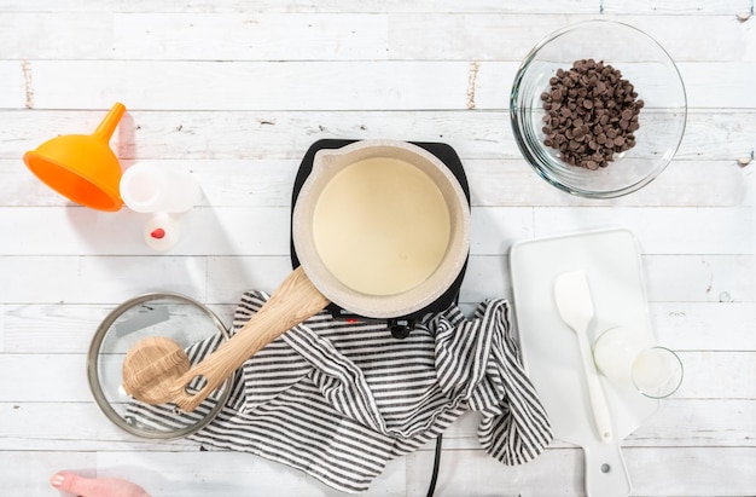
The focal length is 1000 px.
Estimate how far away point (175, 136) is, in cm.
112.4
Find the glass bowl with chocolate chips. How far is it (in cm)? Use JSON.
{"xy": [598, 109], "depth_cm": 104.4}
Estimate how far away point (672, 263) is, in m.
1.14
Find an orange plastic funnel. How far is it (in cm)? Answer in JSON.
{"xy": [82, 165], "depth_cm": 103.0}
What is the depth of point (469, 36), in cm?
112.9
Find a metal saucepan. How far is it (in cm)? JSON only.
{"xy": [317, 271], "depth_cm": 96.3}
